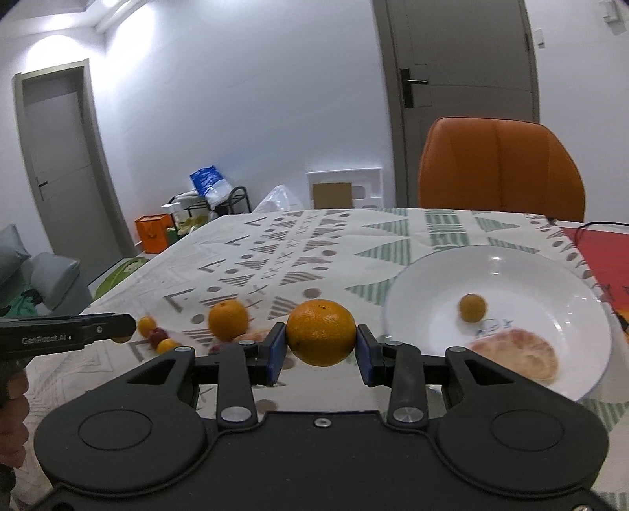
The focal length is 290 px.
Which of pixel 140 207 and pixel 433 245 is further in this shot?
pixel 140 207

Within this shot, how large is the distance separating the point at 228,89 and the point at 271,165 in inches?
24.09

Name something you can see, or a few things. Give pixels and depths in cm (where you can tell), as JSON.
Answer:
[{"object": "orange chair", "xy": [499, 165], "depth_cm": 63.4}, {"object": "small yellow fruit", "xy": [473, 307], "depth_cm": 22.9}, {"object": "white plate", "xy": [523, 271], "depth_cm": 25.1}, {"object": "red mat", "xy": [602, 252]}, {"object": "small red fruit", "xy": [157, 336], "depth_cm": 26.5}]

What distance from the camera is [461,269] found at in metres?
0.277

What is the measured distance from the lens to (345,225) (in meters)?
0.468

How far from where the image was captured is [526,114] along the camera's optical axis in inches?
46.61

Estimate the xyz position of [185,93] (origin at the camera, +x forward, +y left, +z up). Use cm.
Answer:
(171.0, 99.7, 120.1)

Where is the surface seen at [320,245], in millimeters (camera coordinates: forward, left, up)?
(418, 4, 21)

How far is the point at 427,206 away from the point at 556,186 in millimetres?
374

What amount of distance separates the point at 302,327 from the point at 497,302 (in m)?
0.221

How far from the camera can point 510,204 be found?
64.8 cm

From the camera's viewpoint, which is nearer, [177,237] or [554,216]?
[554,216]

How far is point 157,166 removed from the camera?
2.087m

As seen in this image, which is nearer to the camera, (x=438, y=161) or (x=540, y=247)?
(x=540, y=247)

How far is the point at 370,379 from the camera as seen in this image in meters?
0.093

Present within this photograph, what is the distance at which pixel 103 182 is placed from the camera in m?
2.040

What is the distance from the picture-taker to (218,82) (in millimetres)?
1618

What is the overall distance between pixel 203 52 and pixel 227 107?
0.481 meters
